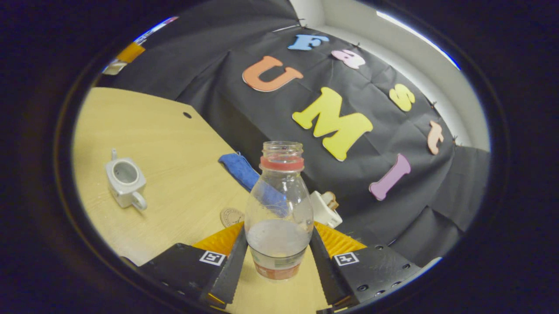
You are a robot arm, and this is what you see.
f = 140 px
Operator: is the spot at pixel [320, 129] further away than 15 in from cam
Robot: Yes
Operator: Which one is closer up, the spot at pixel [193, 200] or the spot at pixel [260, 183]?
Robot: The closer one is the spot at pixel [260, 183].
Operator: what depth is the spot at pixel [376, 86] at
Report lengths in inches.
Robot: 24.7 in from the camera.
